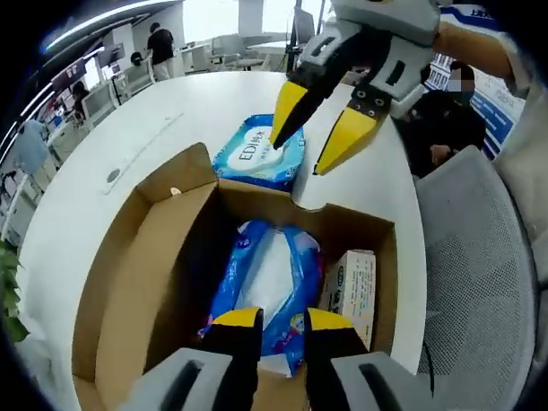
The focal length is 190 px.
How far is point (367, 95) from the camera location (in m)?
0.092

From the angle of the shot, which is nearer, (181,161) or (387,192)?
(181,161)

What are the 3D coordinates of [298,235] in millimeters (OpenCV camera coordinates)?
(21, 26, 161)

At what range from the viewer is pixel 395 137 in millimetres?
385

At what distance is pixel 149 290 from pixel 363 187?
0.987 ft

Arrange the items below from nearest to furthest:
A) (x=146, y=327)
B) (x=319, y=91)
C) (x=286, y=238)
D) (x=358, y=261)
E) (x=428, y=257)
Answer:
(x=146, y=327) < (x=319, y=91) < (x=358, y=261) < (x=286, y=238) < (x=428, y=257)

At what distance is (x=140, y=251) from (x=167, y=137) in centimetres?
30.0

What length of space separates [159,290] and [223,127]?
34.6cm

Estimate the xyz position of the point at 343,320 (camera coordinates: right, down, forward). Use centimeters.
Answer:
(3.6, 6.0, 8.1)

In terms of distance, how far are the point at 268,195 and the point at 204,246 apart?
0.066 m

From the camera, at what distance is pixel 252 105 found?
0.433 m

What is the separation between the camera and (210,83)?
1.941 ft

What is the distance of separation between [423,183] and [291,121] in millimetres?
316

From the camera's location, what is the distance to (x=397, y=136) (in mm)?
391

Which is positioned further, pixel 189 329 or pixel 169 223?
pixel 169 223

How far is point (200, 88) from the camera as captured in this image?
0.557 metres

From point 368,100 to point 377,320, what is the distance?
153 mm

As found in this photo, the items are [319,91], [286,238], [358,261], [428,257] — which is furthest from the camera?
[428,257]

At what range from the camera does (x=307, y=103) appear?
118 millimetres

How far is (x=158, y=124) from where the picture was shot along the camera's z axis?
409 mm

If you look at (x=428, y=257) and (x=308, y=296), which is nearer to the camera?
(x=308, y=296)

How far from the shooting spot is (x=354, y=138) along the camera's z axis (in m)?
0.096

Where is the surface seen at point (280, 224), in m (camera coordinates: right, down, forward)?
(0.006, 0.017, 0.170)
